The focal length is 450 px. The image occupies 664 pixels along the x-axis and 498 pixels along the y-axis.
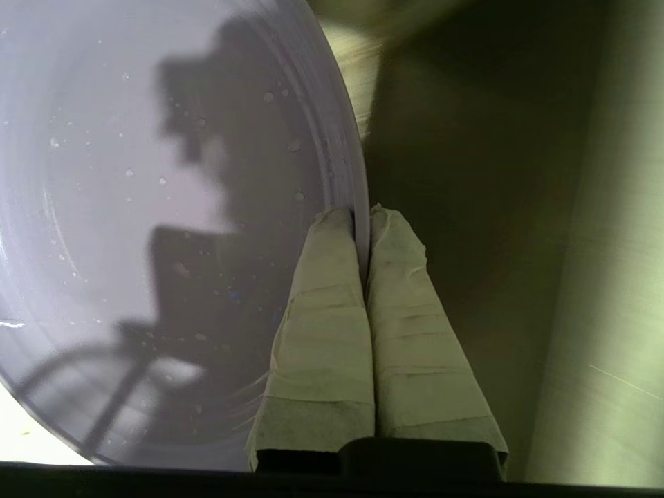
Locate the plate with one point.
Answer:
(98,207)

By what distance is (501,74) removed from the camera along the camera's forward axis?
0.706 feet

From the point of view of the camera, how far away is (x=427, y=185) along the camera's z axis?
0.248 meters

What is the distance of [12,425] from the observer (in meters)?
0.264

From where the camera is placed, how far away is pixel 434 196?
0.806 feet

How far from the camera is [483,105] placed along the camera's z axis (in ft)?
0.739

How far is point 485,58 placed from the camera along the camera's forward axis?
220 millimetres

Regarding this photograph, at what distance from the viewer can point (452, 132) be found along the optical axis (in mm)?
239

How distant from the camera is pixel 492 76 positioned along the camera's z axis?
0.718 ft
